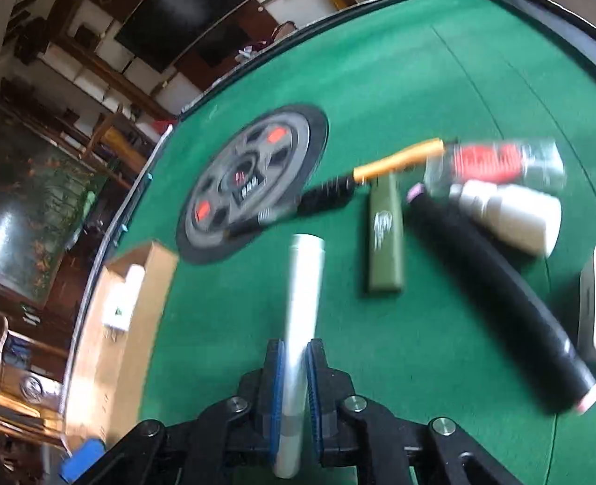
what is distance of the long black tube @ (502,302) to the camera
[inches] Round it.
4 in
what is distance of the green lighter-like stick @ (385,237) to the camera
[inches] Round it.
6 in
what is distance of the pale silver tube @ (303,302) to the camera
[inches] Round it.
5 in
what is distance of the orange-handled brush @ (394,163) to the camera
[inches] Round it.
7 in
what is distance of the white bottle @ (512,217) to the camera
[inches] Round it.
4 in
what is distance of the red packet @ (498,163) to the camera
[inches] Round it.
5 in
